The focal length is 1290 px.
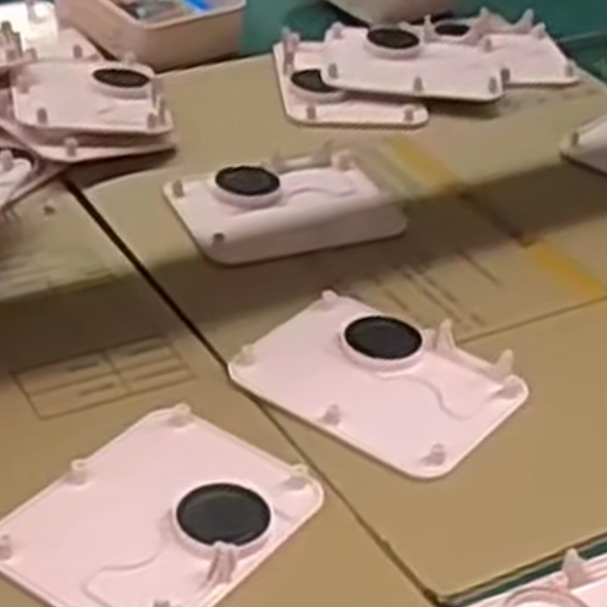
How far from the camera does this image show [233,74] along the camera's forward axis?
0.912 meters

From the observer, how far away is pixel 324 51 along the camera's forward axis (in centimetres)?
92.8

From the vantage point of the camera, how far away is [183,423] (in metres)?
0.593

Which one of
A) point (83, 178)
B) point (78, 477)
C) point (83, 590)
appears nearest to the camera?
point (83, 590)

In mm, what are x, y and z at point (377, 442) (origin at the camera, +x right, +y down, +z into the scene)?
(34, 64, 593)

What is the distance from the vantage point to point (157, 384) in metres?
0.624

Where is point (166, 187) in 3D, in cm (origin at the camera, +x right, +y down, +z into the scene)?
(-8.3, -7.0, 77.5)

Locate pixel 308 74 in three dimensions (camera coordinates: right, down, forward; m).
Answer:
(0.004, -0.160, 0.903)

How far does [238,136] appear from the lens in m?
0.843

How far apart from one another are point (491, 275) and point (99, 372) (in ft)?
0.762

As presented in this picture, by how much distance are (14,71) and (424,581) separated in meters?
0.462

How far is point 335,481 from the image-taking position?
57.1 cm

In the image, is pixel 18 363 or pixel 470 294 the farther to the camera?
pixel 470 294

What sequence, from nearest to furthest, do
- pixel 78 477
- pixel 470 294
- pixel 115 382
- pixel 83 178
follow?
1. pixel 78 477
2. pixel 115 382
3. pixel 470 294
4. pixel 83 178

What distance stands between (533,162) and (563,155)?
0.021 m

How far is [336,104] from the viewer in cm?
88.0

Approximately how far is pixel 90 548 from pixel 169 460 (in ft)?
0.199

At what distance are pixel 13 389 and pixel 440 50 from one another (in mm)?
463

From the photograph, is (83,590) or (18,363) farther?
(18,363)

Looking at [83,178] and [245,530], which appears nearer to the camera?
[245,530]

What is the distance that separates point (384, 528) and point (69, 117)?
1.198 feet

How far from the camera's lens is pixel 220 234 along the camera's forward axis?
72.8cm

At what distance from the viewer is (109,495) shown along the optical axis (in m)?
0.545
